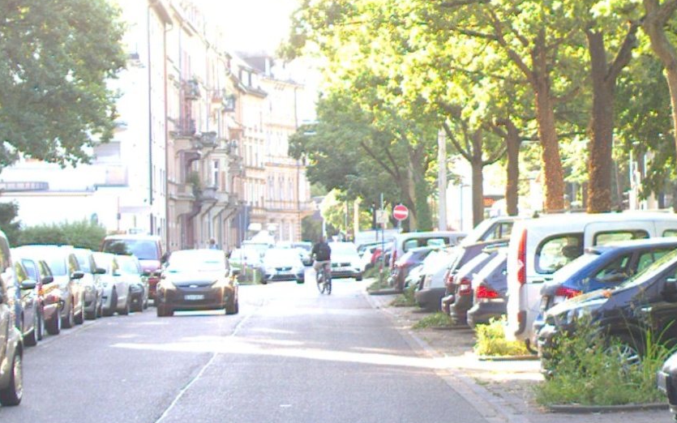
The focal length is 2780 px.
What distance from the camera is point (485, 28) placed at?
53.7m

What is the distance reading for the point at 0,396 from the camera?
24966mm

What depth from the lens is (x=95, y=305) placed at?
5198 centimetres

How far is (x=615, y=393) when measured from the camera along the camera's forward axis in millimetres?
23840
